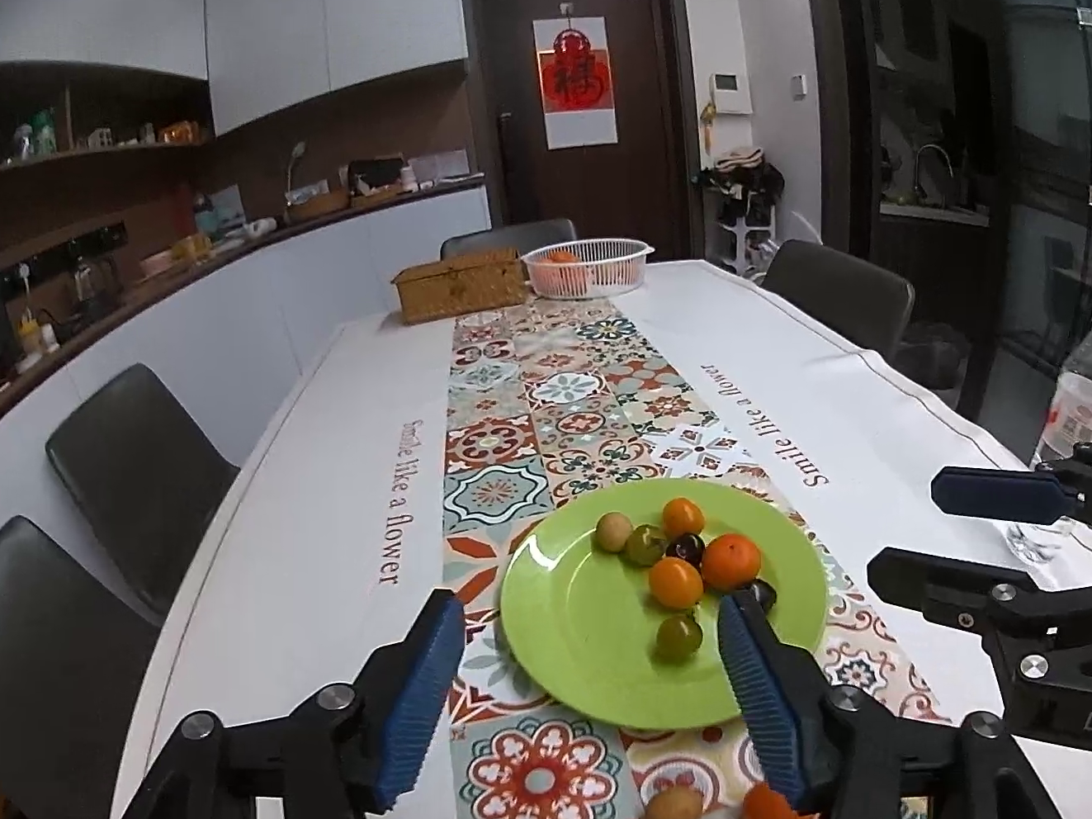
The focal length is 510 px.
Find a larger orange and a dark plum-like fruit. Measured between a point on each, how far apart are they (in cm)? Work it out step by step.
Larger orange: at (730, 561), depth ≈ 31.6 cm
Dark plum-like fruit: at (688, 546), depth ≈ 34.0 cm
Gap in the image plane ≈ 2.4 cm
Depth gap = 34.0 - 31.6 = 2.4 cm
Straight-line distance = √(gap in the image plane² + depth gap²) = √(2.4² + 2.4²) = 3.4 cm
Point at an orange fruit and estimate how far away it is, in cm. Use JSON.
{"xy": [770, 811], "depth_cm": 18.4}
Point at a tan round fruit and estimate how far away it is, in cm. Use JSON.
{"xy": [612, 532], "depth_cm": 36.5}
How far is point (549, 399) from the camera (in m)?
0.60
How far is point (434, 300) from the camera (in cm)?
92.3
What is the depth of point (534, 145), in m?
1.95
